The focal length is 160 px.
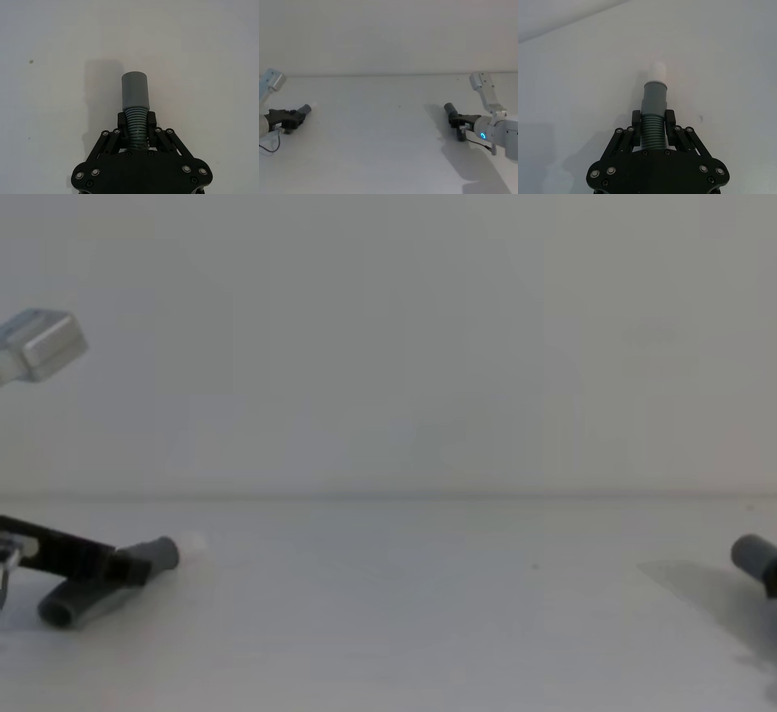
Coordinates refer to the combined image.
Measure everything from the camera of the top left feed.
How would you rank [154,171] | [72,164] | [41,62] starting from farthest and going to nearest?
[41,62] → [72,164] → [154,171]

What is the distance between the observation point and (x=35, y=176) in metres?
0.17

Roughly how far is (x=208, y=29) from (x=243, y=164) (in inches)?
7.00

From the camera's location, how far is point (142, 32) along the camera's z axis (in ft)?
0.74

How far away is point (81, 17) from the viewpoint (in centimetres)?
23.0

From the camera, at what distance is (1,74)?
0.667 ft

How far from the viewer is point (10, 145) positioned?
0.18 m

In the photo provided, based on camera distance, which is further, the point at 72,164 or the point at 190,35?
the point at 190,35

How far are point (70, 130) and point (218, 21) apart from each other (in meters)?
0.25

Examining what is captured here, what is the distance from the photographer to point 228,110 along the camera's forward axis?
0.19m

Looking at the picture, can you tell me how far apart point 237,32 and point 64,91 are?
9.83 inches

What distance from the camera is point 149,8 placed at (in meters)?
0.24

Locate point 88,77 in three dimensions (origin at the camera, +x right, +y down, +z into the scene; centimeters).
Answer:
(-5.3, -2.4, 20.3)

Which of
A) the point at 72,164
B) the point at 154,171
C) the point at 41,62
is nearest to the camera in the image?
the point at 154,171

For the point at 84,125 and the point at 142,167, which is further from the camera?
the point at 84,125

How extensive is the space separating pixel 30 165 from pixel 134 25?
22.0 cm

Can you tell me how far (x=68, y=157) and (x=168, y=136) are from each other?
0.11 m

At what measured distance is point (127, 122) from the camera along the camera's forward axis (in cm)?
16.7

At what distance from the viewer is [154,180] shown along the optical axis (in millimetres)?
97

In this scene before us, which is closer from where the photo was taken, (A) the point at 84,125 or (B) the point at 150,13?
(A) the point at 84,125

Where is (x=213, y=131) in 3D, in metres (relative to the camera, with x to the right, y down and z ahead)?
(0.095, 0.040, 0.181)

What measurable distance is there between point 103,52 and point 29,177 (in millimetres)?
169

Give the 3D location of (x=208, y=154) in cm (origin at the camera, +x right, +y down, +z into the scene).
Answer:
(8.7, 6.5, 17.5)
